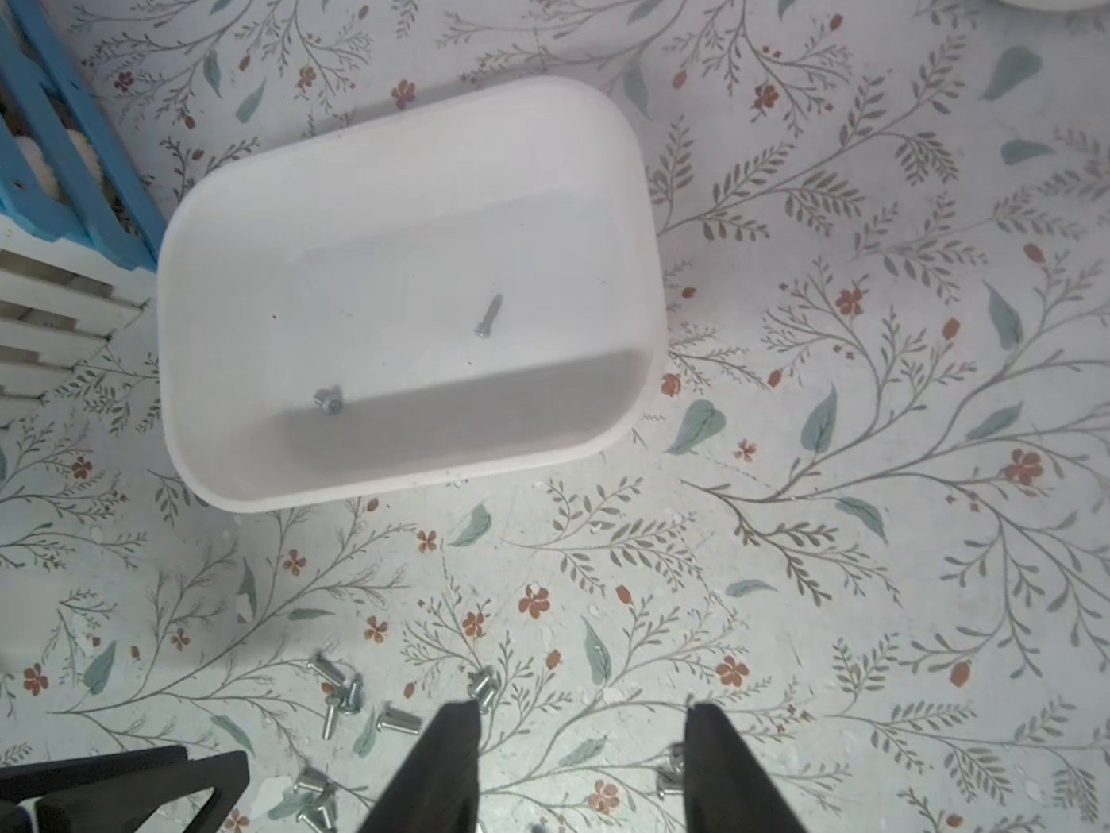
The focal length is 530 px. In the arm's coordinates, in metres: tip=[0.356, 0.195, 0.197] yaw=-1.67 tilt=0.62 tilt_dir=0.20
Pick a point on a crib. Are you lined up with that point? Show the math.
Crib: pixel (9, 295)
Where the gripper would land if lowered vertically: (652, 584)
Gap right in the picture ≈ -0.336 m
Gap up in the picture ≈ 0.139 m
Picture right, in the arm's axes = (cos(yaw), sin(yaw)) = (cos(-1.67), sin(-1.67)) = (-0.099, -0.995)
Picture up, in the arm's axes = (-sin(yaw), cos(yaw)) = (0.995, -0.099)
Move = gap right × picture right + gap up × picture up = -0.336 × (-0.099, -0.995) + 0.139 × (0.995, -0.099) = (0.172, 0.321) m
New position = tip + move = (0.356, 0.195) + (0.172, 0.321) = (0.528, 0.516) m
Length of the move = √(0.172² + 0.321²) = 0.364 m
Lined up (within 0.02 m)? 0.364 ≥ 0.02, so no
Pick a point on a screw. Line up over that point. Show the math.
Screw: pixel (402, 722)
Where the gripper would land if lowered vertically: (652, 584)
Gap right in the picture ≈ -0.135 m
Gap up in the picture ≈ -0.072 m
Picture right, in the arm's axes = (cos(yaw), sin(yaw)) = (cos(-1.67), sin(-1.67)) = (-0.099, -0.995)
Picture up, in the arm's axes = (-sin(yaw), cos(yaw)) = (0.995, -0.099)
Move = gap right × picture right + gap up × picture up = -0.135 × (-0.099, -0.995) + (-0.072) × (0.995, -0.099) = (-0.058, 0.141) m
New position = tip + move = (0.356, 0.195) + (-0.058, 0.141) = (0.298, 0.336) m
Length of the move = √((-0.058)² + 0.141²) = 0.152 m
Lined up before the move (within 0.02 m)? 0.152 ≥ 0.02, so no
